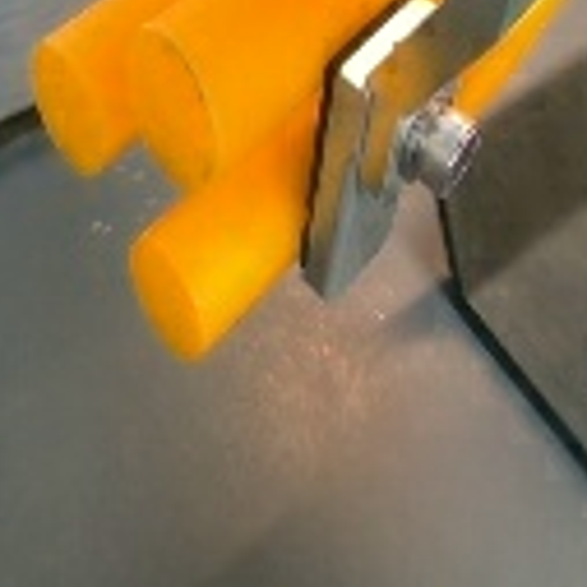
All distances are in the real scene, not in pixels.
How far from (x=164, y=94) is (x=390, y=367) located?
165 millimetres

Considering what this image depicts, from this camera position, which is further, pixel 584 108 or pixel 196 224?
pixel 584 108

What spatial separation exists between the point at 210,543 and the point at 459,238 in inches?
4.56

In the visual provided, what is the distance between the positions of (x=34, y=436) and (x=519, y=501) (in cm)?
15.3

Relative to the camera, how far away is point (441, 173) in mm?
106

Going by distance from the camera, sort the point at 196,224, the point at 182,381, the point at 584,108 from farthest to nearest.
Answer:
1. the point at 584,108
2. the point at 182,381
3. the point at 196,224

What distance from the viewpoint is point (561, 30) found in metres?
0.357

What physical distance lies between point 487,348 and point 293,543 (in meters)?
0.089

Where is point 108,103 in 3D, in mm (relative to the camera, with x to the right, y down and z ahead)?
(-30, -23, 116)

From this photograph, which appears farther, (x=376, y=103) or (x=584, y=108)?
(x=584, y=108)

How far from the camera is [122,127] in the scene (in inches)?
4.68

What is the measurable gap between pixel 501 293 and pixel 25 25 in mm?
199

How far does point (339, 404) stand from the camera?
244 mm

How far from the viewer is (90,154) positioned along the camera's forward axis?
0.121 metres

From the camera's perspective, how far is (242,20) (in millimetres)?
101

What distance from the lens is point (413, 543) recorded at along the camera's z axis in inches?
8.77

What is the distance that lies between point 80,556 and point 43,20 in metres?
0.167

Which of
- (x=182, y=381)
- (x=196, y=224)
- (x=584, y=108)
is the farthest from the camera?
(x=584, y=108)

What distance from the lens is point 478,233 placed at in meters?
0.262

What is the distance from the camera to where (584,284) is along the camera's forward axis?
27.1 centimetres

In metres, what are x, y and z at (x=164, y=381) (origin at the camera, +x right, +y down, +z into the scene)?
(-0.044, 0.022, 0.240)

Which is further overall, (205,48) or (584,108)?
(584,108)

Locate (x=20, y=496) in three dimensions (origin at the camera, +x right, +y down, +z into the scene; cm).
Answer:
(-8.4, 4.7, 21.4)
